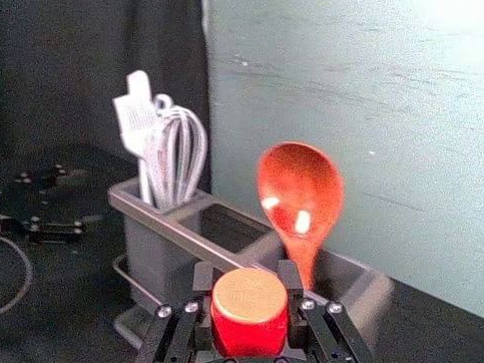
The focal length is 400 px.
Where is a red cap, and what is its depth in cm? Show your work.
Position in the image: (250, 311)
Edges: (210, 312), (288, 312)
Size in the image = 288 − 210 = 78 px
Actual size ≈ 2.4 cm
Depth = focal length × actual size / size in the image = 400 × 2.4 / 78 = 12.3 cm
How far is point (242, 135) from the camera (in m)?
0.99
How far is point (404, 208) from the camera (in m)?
0.77
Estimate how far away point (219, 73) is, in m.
0.99
